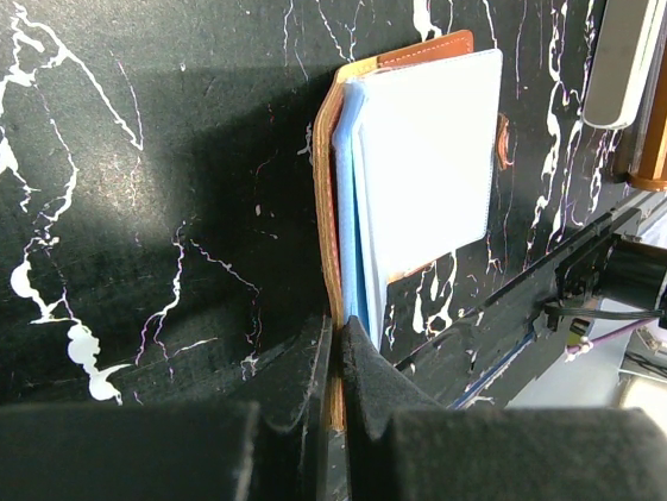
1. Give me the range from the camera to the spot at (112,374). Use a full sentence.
The spot at (112,374) is at a depth of 146 mm.
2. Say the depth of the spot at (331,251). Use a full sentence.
Measured from the camera, the spot at (331,251) is 120 mm away.
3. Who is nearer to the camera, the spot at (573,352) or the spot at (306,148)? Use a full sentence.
Comparing the spot at (573,352) and the spot at (306,148), the smaller distance from the camera belongs to the spot at (306,148).
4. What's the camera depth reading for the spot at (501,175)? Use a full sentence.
The spot at (501,175) appears at a camera distance of 284 mm.
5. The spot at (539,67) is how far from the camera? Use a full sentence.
The spot at (539,67) sits 281 mm from the camera.
